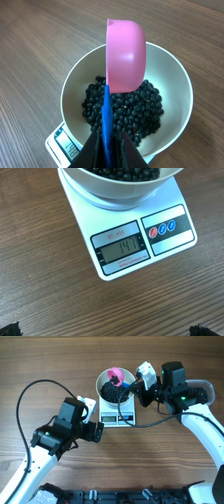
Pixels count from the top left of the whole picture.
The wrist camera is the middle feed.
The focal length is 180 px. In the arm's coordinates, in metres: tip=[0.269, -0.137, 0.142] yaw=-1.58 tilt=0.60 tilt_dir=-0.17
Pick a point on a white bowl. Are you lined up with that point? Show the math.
White bowl: pixel (116, 188)
Spot straight below the gripper: (97, 310)
Offset right in the image: about 0.011 m
Offset up in the image: about 0.119 m
Image right, in the arm's axes = (cos(yaw), sin(yaw)) = (cos(-1.58), sin(-1.58)) = (-0.009, -1.000)
Image up, in the arm's axes = (-sin(yaw), cos(yaw)) = (1.000, -0.009)
Move = offset right * image right + offset up * image up = 0.011 * (-0.009, -1.000) + 0.119 * (1.000, -0.009) = (0.119, -0.012) m
Goal = tip + move = (0.269, -0.137) + (0.119, -0.012) = (0.388, -0.149) m
Length of the move = sqrt(0.119^2 + (-0.012)^2) = 0.120 m
Lined up (within 0.02 m)? 0.120 >= 0.02, so no
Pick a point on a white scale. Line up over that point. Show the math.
White scale: pixel (167, 244)
Spot straight below the gripper: (97, 310)
Offset right in the image: about 0.093 m
Offset up in the image: about 0.091 m
Image right, in the arm's axes = (cos(yaw), sin(yaw)) = (cos(-1.58), sin(-1.58)) = (-0.009, -1.000)
Image up, in the arm's axes = (-sin(yaw), cos(yaw)) = (1.000, -0.009)
Move = offset right * image right + offset up * image up = 0.093 * (-0.009, -1.000) + 0.091 * (1.000, -0.009) = (0.090, -0.094) m
Goal = tip + move = (0.269, -0.137) + (0.090, -0.094) = (0.359, -0.231) m
Length of the move = sqrt(0.090^2 + (-0.094)^2) = 0.130 m
Lined up already (within 0.02 m)? 0.130 >= 0.02, so no
